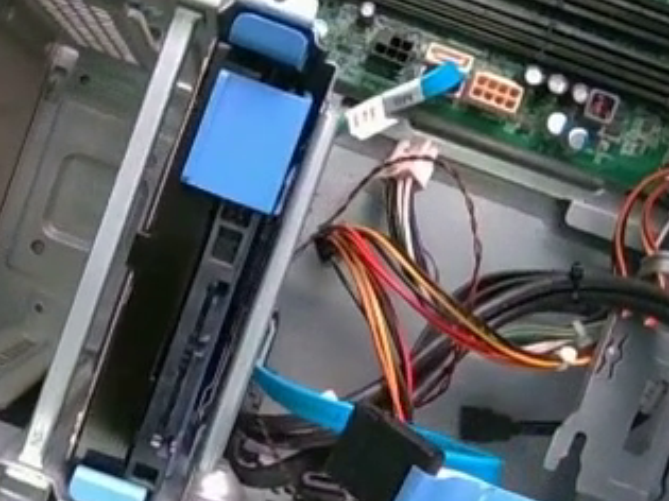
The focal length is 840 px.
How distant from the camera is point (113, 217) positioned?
0.596 ft

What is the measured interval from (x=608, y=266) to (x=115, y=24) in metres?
0.217

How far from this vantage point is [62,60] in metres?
0.320

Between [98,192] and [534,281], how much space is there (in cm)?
16.8

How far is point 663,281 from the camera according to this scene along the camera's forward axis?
0.318 m

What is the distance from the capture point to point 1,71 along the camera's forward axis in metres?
0.256

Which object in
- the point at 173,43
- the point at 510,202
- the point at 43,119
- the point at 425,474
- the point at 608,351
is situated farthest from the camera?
the point at 510,202

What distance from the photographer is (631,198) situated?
322 millimetres

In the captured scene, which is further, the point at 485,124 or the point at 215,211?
the point at 485,124

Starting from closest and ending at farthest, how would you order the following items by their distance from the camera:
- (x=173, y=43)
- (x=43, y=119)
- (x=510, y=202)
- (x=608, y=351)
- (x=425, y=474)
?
(x=425, y=474) < (x=173, y=43) < (x=608, y=351) < (x=43, y=119) < (x=510, y=202)

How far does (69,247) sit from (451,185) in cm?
15.4

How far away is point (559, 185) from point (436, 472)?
229 millimetres

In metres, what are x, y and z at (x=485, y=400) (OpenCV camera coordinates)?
(0.059, 0.060, 0.350)

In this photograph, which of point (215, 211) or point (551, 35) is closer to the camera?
point (215, 211)

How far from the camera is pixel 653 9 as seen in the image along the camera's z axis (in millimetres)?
329

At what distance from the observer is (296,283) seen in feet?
1.106

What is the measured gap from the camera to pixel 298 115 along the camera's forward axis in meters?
0.182

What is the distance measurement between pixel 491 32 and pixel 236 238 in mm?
176

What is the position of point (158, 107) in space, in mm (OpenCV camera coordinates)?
(-39, -32, 182)

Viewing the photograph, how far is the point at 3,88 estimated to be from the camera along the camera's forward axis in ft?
0.867

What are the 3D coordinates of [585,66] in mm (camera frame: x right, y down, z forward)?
(92, -69, 328)

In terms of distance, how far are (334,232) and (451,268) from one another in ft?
0.178

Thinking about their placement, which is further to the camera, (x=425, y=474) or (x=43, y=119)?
(x=43, y=119)
